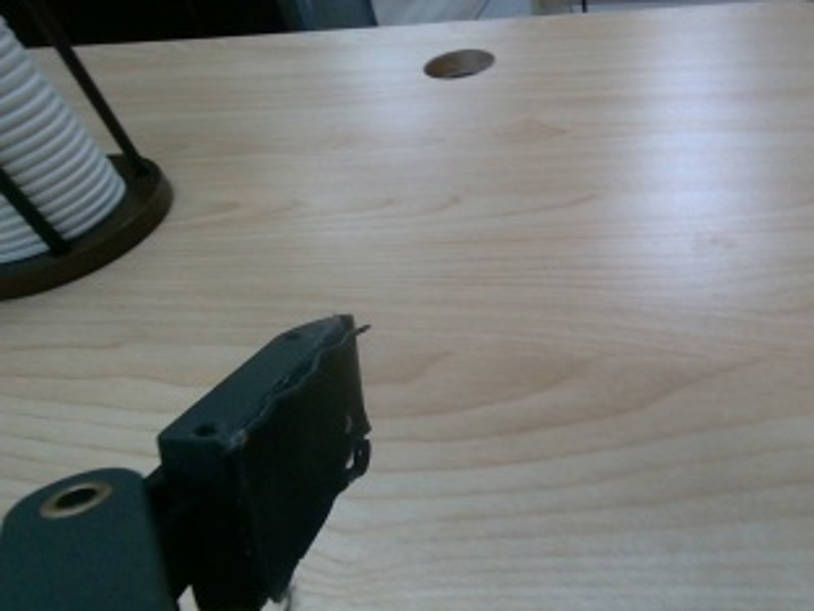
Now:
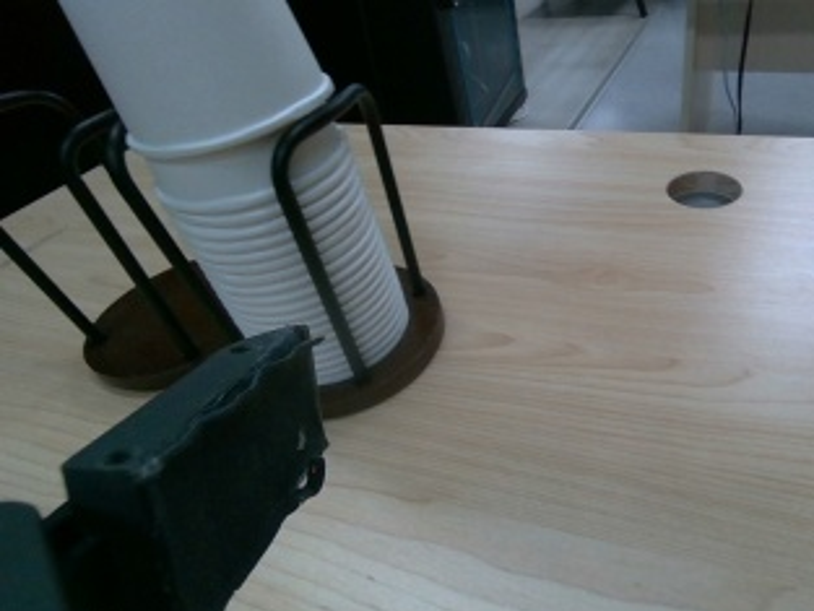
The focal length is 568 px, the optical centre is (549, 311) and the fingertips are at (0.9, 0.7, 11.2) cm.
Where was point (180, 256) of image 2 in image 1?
out of view
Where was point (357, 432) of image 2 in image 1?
[59, 301]
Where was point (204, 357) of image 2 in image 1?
out of view
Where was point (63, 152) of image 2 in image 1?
out of view
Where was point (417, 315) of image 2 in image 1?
[135, 192]
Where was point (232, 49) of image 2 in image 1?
out of view
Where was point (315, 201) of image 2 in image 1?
out of view
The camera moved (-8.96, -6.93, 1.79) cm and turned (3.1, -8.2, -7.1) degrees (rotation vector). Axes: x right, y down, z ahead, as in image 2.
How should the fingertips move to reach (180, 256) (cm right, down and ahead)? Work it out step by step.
Same point in image 1: out of view, so can't triangulate
Depth by eye ≈ 23.4 cm
Right of the camera ≈ -15.4 cm
Down from the camera ≈ -2.3 cm
Offset = (right, down, depth) - fingertips = (-15.4, -2.3, 23.4) - (0.9, 0.7, 11.2) = (-16.3, -3.0, 12.2) cm
Between the fingers? no
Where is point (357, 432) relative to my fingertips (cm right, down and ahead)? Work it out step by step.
Same point in image 1: (59, 301)
Lens distortion: small
Without the rotation = (59, 301) rotated by (-3.1, 8.2, 7.1) degrees = (189, 282)
Disparity in x = 189 - 357 = -168 px
Pixels from centre = 189 - 549 = -360 px
Depth = (focal length · move right - pixels from centre · move ahead) / disparity = (568 · (-8.96) - (-360) · 1.79) / (-168) = (-5089.28 - (-644.4)) / (-168) = -4444.88 / (-168) = 26.5 cm
Right of the camera = (x - centre x) · depth / focal length = (357 - 549) · 26.5 / 568 = -9.0 cm
Down from the camera = (y - centre y) · depth / focal length = (432 - 311) · 26.5 / 568 = 5.6 cm
Offset = (right, down, depth) - fingertips = (-9.0, 5.6, 26.5) - (0.9, 0.7, 11.2) = (-9.9, 4.9, 15.3) cm
Between the fingers? no
